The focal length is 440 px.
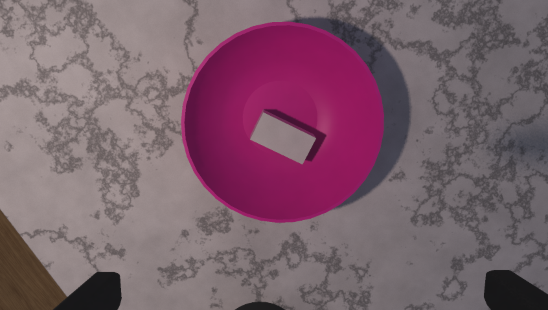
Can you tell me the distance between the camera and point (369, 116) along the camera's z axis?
0.410 m

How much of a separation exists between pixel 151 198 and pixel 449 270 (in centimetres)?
33.9

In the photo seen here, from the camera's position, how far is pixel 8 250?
4.354 ft

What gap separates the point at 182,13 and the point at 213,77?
76 millimetres

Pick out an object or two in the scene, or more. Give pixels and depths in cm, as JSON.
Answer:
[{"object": "block", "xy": [282, 136], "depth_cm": 42.6}, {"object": "bowl", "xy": [295, 92], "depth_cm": 44.2}]

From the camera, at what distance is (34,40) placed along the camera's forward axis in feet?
1.397

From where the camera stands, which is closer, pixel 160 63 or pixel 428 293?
pixel 160 63

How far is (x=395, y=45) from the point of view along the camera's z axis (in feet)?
1.441

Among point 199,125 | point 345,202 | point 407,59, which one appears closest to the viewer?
point 199,125

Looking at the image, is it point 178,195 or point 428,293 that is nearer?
point 178,195

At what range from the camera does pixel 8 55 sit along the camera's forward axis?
1.404 ft

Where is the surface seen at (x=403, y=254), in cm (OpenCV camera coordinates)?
(14.4, 11.1, 49.0)

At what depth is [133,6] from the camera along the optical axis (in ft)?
1.385

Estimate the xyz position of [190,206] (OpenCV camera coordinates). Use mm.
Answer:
(-89, 54, 468)

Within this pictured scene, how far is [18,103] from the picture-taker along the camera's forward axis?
0.438 metres

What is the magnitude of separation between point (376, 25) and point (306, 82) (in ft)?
0.289

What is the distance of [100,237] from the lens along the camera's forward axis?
473 mm

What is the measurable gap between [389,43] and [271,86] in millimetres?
124
